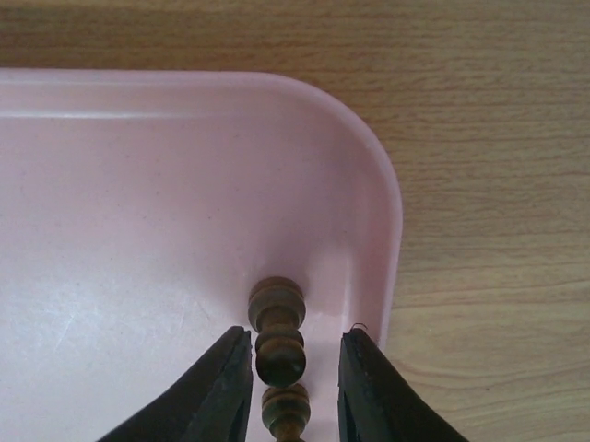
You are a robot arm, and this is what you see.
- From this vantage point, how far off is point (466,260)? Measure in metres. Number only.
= 0.105
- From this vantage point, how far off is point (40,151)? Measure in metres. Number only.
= 0.081
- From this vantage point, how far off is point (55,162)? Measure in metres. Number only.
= 0.082
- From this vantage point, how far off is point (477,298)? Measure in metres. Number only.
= 0.111
